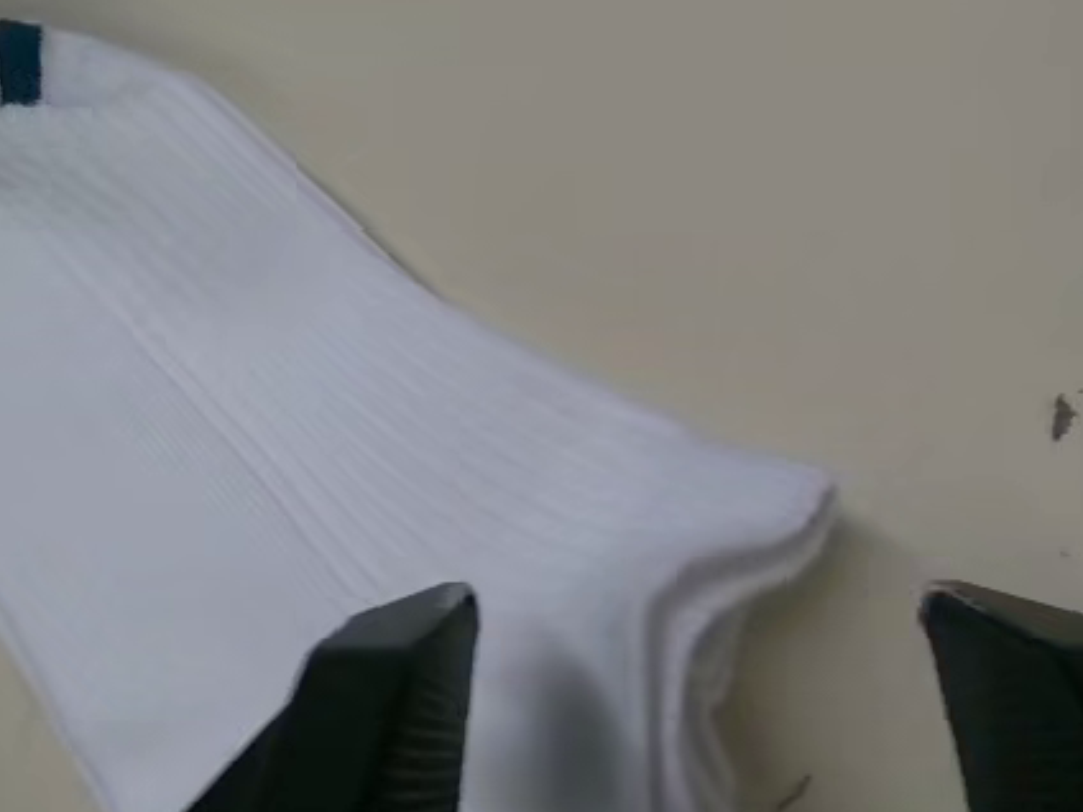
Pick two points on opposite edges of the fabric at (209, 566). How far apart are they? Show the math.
Real size ~ 8.9 cm
Edge pixels: (83, 766), (398, 267)
Size in pixels = sqrt((398 - 83)**2 + (766 - 267)**2) = 590 px
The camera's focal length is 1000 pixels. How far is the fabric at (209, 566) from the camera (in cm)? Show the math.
Distance from the camera = focal length * real size / size in pixels = 1000 * 8.9 / 590 = 15.1 cm
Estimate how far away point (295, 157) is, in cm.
17.9
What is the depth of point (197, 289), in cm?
15.4
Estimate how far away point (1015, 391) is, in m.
0.14
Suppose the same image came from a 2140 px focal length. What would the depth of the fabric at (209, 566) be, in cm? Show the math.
Distance from the camera = focal length * real size / size in pixels = 2140 * 8.9 / 590 = 32.3 cm
